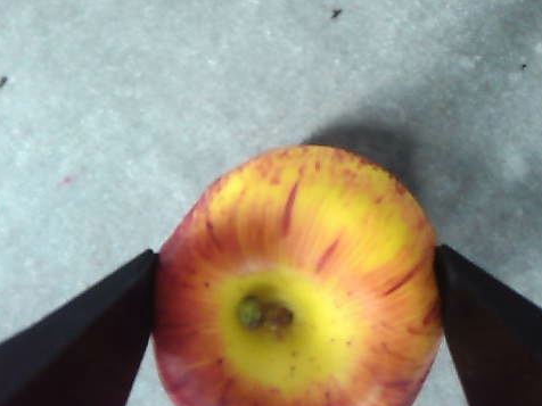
**What's the depth to the apple at pixel 297,306 in mm? Leave out the unit.**
101

